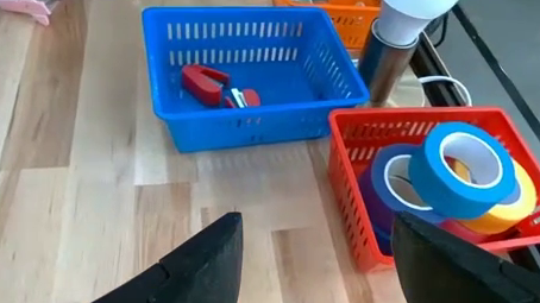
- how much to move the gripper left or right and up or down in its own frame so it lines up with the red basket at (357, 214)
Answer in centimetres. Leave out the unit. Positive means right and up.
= [3.4, -6.1]
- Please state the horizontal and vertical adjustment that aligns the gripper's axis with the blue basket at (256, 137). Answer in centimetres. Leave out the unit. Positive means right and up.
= [-3.4, -3.1]
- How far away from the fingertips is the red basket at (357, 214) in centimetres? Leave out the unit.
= 13.9
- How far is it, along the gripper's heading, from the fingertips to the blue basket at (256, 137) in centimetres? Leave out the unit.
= 18.6
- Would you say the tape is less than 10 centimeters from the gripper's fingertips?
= Nope.
